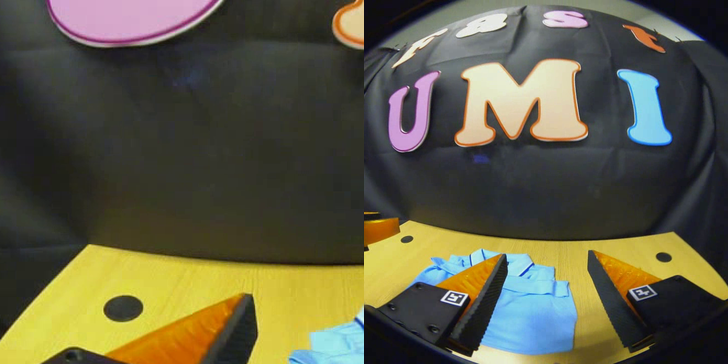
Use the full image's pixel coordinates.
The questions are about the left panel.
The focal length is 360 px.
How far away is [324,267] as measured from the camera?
0.417 metres

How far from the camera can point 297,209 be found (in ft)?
1.274

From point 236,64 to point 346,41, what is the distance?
0.113m

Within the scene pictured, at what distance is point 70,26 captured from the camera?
0.377 metres

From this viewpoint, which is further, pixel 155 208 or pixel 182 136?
pixel 155 208

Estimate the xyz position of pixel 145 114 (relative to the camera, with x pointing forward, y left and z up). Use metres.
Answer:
(0.391, 0.044, 0.083)

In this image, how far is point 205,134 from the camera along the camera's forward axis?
379mm

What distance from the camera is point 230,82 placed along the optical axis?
0.343 m

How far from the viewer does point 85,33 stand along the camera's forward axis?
0.374m

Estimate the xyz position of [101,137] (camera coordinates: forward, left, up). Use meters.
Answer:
(0.425, 0.102, 0.056)

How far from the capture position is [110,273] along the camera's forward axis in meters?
0.481

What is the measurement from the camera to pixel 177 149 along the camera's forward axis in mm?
399

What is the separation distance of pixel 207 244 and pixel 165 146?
0.154m

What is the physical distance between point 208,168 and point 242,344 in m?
0.287

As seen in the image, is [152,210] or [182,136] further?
[152,210]

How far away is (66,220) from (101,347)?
22.9 centimetres

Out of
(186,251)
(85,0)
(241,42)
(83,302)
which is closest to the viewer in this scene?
(241,42)

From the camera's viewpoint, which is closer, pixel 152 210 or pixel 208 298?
pixel 208 298

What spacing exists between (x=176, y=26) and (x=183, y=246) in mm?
305

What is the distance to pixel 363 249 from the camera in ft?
1.280

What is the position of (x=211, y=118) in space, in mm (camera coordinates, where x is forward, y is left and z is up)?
(368, -30, 75)

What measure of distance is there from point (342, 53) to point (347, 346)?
1.077 feet

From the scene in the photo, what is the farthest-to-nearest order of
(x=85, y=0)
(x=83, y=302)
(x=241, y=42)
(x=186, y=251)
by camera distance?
1. (x=186, y=251)
2. (x=83, y=302)
3. (x=85, y=0)
4. (x=241, y=42)
